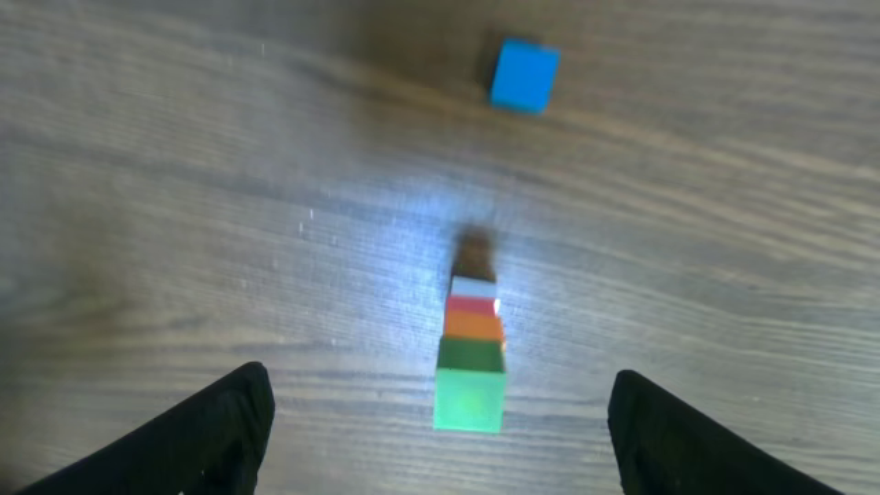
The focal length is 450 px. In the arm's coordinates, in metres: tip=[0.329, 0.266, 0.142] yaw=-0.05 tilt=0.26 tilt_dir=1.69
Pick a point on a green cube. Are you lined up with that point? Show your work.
Green cube: pixel (472, 378)
Going straight down, the gripper lands at: (455, 240)
Offset right in the image ≈ 0.009 m
Offset up in the image ≈ -0.029 m
Image right, in the arm's axes = (cos(yaw), sin(yaw)) = (cos(-0.05), sin(-0.05)) = (0.999, -0.050)
Image up, in the arm's axes = (-sin(yaw), cos(yaw)) = (0.050, 0.999)
Move = offset right · image right + offset up · image up = 0.009 · (0.999, -0.050) + (-0.029) · (0.050, 0.999) = (0.008, -0.029) m
New position = tip + move = (0.329, 0.266) + (0.008, -0.029) = (0.337, 0.237) m
Length of the move = √(0.008² + (-0.029)²) = 0.030 m
Lined up (within 0.02 m)? 0.030 ≥ 0.02, so no
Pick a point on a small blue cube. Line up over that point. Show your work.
Small blue cube: pixel (527, 61)
Going straight down, the gripper lands at: (455, 240)
Offset right in the image ≈ 0.031 m
Offset up in the image ≈ 0.091 m
Image right, in the arm's axes = (cos(yaw), sin(yaw)) = (cos(-0.05), sin(-0.05)) = (0.999, -0.050)
Image up, in the arm's axes = (-sin(yaw), cos(yaw)) = (0.050, 0.999)
Move = offset right · image right + offset up · image up = 0.031 · (0.999, -0.050) + 0.091 · (0.050, 0.999) = (0.036, 0.089) m
New position = tip + move = (0.329, 0.266) + (0.036, 0.089) = (0.365, 0.355) m
Length of the move = √(0.036² + 0.089²) = 0.096 m
Lined up before moving (within 0.02 m)? 0.096 ≥ 0.02, so no
